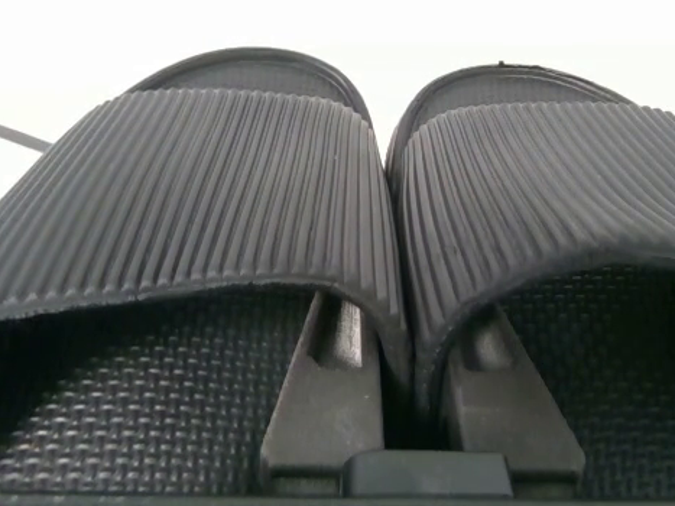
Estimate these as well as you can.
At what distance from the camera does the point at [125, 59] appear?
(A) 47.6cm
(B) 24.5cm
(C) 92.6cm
C
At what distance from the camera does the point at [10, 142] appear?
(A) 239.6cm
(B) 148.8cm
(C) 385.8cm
B
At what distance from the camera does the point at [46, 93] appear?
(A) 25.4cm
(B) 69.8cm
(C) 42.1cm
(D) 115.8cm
D
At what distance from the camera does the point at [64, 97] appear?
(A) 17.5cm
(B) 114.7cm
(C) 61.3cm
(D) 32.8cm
B
